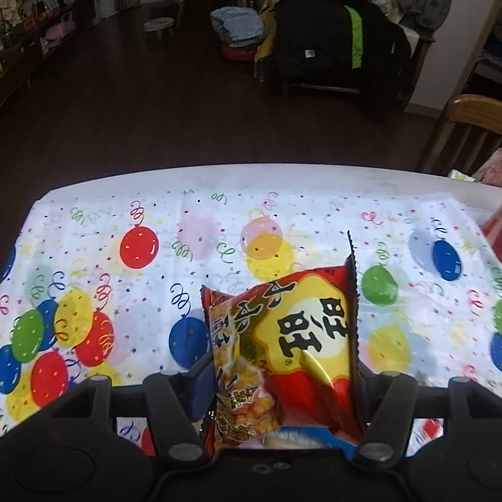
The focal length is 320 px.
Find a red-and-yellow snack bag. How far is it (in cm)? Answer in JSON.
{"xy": [280, 337], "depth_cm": 12.7}
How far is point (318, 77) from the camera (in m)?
1.45
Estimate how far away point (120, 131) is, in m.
1.40
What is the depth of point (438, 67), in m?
1.48
